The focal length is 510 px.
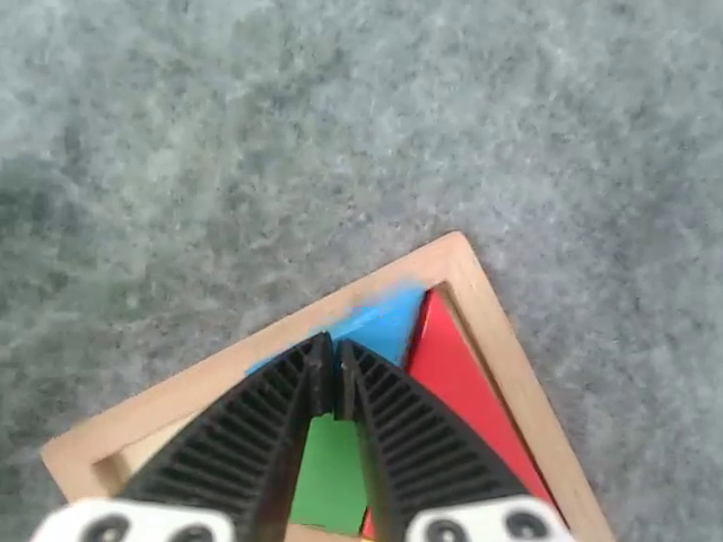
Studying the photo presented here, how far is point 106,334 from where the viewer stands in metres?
0.138

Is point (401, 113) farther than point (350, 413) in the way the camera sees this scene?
Yes

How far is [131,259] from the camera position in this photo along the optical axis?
137 mm

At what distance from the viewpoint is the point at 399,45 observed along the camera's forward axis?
0.139 metres

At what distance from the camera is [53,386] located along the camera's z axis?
13.7cm

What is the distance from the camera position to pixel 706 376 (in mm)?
153

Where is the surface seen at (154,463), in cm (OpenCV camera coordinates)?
(-3.3, 3.3, 8.5)

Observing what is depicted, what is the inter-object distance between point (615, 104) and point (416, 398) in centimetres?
10.3

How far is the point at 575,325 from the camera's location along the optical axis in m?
0.149

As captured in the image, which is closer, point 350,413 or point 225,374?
point 350,413

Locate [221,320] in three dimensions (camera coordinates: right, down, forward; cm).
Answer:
(-3.6, 1.5, 14.0)

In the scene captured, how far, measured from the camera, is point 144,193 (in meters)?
0.136

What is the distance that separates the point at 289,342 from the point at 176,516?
6.7 cm

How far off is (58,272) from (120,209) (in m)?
0.023

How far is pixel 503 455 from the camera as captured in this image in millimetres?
140

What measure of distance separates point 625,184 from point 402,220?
0.065 metres

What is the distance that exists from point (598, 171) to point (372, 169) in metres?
0.064

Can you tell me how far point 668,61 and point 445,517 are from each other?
0.140 meters

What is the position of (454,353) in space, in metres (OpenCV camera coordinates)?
(0.026, 0.023, 0.134)

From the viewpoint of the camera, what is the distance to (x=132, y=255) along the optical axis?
137 millimetres

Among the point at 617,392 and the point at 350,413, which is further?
the point at 617,392
